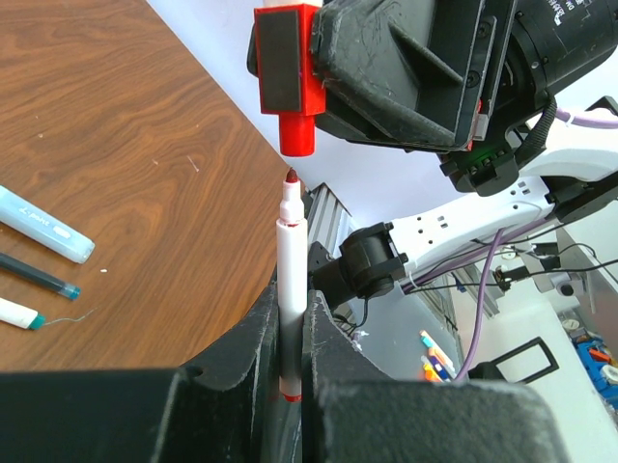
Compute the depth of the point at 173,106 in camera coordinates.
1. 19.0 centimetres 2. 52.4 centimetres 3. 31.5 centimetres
2
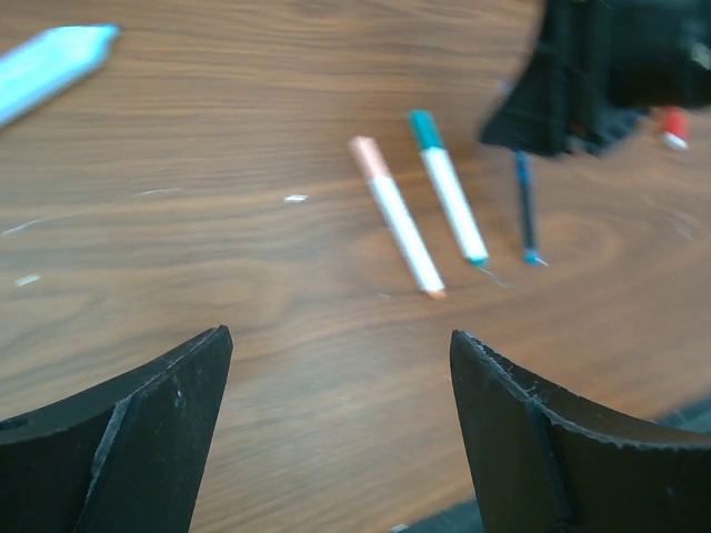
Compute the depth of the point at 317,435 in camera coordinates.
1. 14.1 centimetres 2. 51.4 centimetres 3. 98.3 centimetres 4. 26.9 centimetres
4
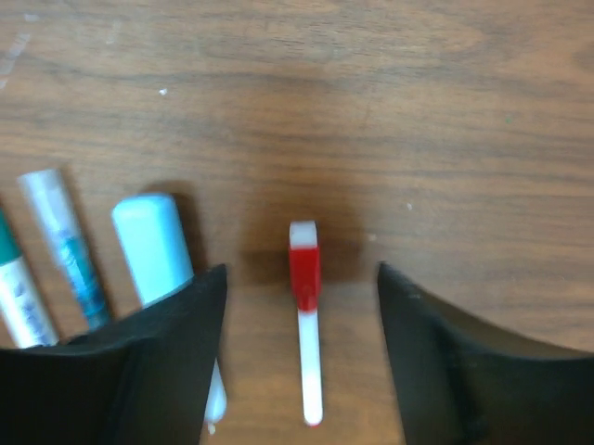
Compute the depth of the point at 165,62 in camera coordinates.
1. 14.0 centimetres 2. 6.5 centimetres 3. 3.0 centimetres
1
